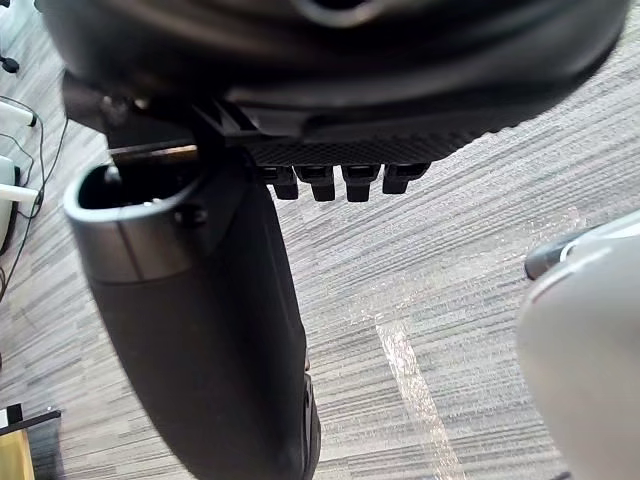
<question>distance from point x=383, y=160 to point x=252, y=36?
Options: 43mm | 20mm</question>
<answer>43mm</answer>
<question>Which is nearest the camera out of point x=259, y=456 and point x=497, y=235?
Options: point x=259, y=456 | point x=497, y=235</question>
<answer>point x=259, y=456</answer>
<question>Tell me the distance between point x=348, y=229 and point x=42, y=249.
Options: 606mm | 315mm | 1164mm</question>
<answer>1164mm</answer>
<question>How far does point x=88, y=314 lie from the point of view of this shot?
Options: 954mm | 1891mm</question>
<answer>954mm</answer>
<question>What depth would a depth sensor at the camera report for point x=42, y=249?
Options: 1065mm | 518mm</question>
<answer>1065mm</answer>
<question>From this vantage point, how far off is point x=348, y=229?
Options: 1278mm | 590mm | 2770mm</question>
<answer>590mm</answer>
